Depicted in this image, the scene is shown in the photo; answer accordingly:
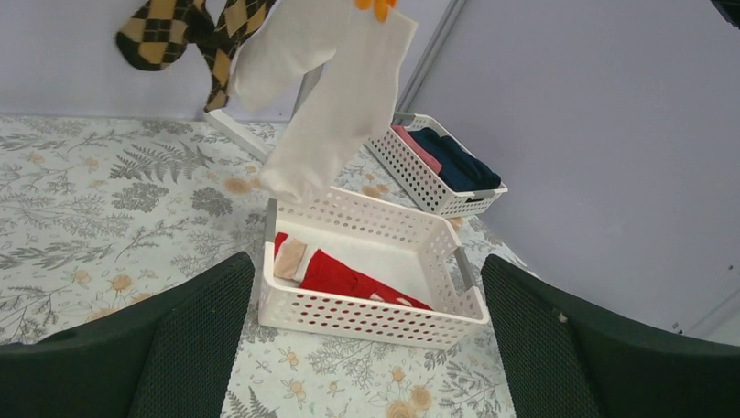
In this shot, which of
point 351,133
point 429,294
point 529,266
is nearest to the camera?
point 351,133

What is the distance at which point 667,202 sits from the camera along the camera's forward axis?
0.71 m

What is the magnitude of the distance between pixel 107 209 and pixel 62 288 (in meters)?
0.12

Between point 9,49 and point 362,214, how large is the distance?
515 millimetres

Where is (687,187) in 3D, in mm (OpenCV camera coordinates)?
(570, -38, 693)

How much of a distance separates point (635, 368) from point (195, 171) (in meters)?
0.64

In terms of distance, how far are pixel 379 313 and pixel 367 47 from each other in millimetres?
292

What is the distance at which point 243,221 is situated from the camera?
576 mm

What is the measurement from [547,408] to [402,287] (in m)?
0.52

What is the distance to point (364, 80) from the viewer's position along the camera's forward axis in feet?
1.29

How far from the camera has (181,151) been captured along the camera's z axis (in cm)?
63.3

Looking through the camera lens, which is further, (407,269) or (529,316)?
(407,269)

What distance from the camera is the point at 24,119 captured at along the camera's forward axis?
0.54 metres

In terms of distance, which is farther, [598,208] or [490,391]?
[598,208]

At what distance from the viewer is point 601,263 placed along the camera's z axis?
0.81 m

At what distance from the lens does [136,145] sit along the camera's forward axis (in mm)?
599

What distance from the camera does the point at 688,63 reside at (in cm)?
67.0

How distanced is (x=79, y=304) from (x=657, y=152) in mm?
908

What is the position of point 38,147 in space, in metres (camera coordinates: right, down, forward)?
(-0.436, -0.081, 0.517)

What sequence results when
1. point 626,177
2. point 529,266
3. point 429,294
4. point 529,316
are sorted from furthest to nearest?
point 529,266 → point 626,177 → point 429,294 → point 529,316

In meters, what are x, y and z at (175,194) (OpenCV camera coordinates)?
(-0.276, -0.021, 0.558)

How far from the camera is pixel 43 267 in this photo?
0.41 meters

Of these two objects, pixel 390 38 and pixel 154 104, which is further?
pixel 154 104
